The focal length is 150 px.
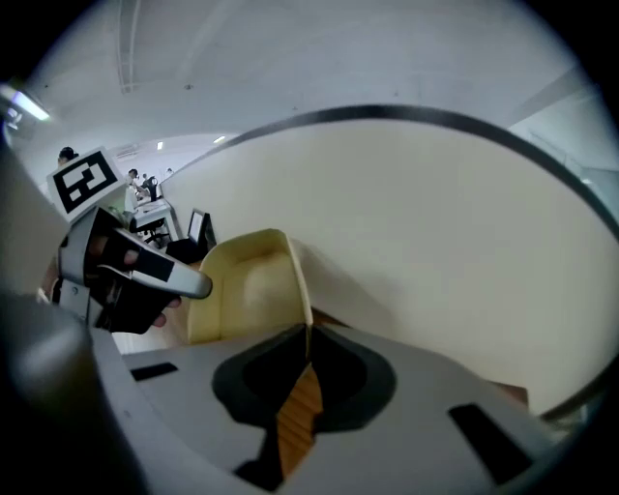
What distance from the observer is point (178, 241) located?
16.41 inches

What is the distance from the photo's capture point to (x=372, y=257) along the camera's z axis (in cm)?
14.8

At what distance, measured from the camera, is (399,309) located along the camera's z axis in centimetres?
14.9

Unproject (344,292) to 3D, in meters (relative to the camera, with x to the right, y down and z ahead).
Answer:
(0.045, 0.055, 0.188)

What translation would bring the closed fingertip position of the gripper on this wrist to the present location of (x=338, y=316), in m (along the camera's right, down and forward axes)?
(0.049, 0.049, 0.107)

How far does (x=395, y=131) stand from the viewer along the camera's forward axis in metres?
0.09

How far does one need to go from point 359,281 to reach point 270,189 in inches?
6.86

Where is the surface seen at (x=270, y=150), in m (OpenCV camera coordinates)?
(-0.055, -0.136, 0.171)

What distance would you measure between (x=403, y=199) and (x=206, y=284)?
183 mm

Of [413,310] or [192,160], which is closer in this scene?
[413,310]

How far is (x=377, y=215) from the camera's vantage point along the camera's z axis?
12.8cm

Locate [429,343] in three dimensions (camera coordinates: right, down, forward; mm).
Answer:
(151, 118, 136)

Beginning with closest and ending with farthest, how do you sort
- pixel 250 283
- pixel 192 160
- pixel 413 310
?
pixel 413 310, pixel 250 283, pixel 192 160

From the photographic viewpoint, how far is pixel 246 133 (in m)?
0.19

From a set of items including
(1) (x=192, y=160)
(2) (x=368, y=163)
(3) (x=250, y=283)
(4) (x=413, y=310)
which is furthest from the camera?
(1) (x=192, y=160)

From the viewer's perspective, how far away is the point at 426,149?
0.272 ft

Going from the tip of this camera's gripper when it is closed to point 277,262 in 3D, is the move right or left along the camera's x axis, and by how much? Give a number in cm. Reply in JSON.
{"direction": "left", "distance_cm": 3.7}

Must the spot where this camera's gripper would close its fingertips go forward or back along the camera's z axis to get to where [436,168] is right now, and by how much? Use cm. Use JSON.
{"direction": "back", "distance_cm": 2.2}

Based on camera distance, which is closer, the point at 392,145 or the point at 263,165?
the point at 392,145

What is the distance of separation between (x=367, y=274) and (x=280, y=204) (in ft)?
0.47

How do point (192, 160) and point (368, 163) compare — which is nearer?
point (368, 163)

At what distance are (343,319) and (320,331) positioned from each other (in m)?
0.14

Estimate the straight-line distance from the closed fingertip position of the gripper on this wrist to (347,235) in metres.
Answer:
0.10

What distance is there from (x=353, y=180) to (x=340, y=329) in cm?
12.9

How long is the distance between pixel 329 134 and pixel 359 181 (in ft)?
0.19

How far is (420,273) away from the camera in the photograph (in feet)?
0.40

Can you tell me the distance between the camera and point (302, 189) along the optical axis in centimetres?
16.7
